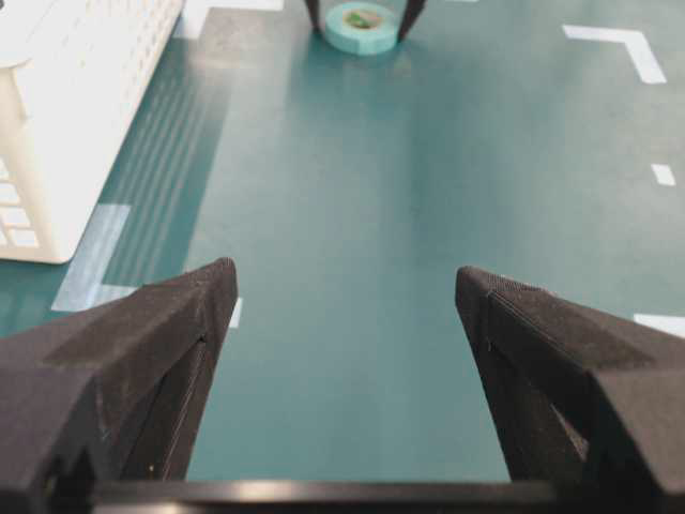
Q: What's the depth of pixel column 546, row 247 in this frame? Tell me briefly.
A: Pixel column 546, row 247 sits 371 millimetres from the camera.
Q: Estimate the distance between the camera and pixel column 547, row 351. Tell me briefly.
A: The depth at pixel column 547, row 351 is 106 millimetres.
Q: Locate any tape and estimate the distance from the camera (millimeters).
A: column 362, row 28, 494 millimetres
